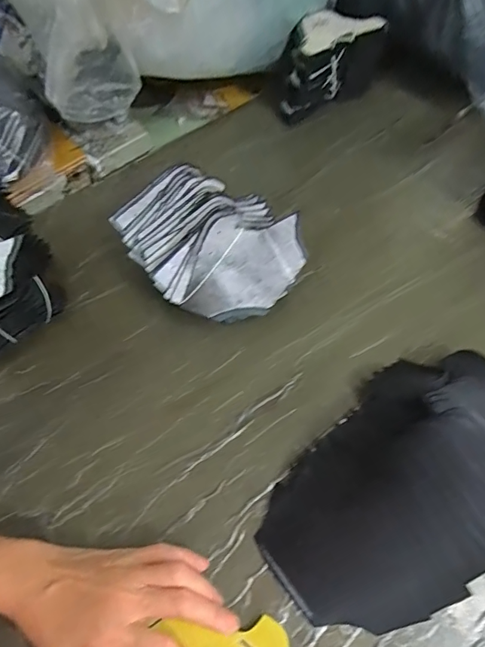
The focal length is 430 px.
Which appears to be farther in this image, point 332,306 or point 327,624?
point 332,306

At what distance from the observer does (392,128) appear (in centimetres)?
64.1

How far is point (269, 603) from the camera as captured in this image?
0.32 meters

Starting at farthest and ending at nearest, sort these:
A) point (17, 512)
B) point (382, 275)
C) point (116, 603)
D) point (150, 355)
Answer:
1. point (382, 275)
2. point (150, 355)
3. point (17, 512)
4. point (116, 603)

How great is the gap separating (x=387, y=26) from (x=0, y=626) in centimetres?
79.5

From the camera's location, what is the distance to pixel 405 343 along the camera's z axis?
0.44 m

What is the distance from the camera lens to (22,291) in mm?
398

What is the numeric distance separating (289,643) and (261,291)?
30.6 centimetres

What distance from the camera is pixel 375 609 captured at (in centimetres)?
30.5

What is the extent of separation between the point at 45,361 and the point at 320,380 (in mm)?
283

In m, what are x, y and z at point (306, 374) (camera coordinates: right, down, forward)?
(0.064, 0.054, 0.425)

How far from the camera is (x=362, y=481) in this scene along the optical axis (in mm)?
325

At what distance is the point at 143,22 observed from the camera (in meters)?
0.51

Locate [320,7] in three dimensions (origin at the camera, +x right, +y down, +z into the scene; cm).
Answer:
(11.0, -43.9, 64.0)

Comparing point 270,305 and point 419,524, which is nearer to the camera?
point 419,524

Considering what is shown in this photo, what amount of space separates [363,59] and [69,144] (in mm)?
438

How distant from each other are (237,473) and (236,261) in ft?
0.67

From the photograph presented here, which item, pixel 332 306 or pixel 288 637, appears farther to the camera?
pixel 332 306

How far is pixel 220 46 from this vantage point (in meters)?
0.58

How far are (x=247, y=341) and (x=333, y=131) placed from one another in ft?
1.20

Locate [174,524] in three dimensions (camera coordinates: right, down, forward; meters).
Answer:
(-0.057, 0.172, 0.351)

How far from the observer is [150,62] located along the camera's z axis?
0.56 meters

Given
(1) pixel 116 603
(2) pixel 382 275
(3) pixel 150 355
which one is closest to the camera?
(1) pixel 116 603
